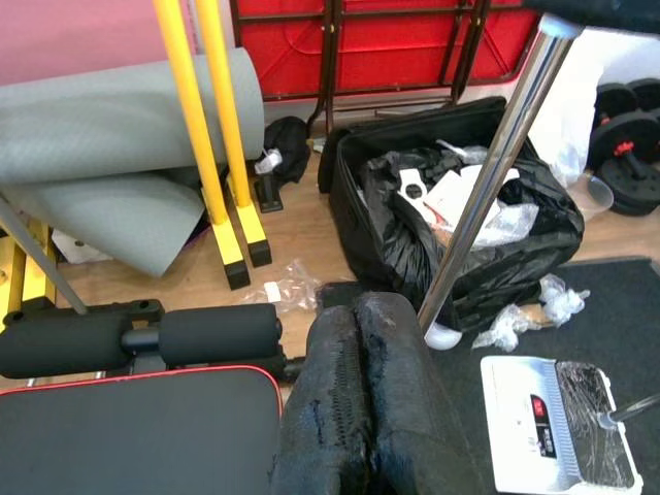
Measured point to point, the spot at pixel (447, 184) and the black rubbish bag at (499, 270) are 22.0 centimeters apart.
Measured point to point, the spot at pixel (272, 204) and the spot at pixel (525, 467) are 79.3 centimeters apart.
Measured point to point, the spot at pixel (514, 71) and the spot at pixel (348, 389) are 133.6 centimeters apart.
Measured point to point, the spot at pixel (354, 428) and the spot at pixel (602, 124) are 139.8 centimeters apart.
The black rubbish bag at (499, 270) is at a depth of 85.6 centimeters.
Depth-wise, of the spot at pixel (447, 184) and the spot at pixel (272, 204), the nearer is the spot at pixel (447, 184).
The z-distance from the camera to the spot at pixel (525, 467) is 74.7 centimeters.
Seen from the camera, the spot at pixel (348, 389) lies at a depth of 6.6 centimeters.
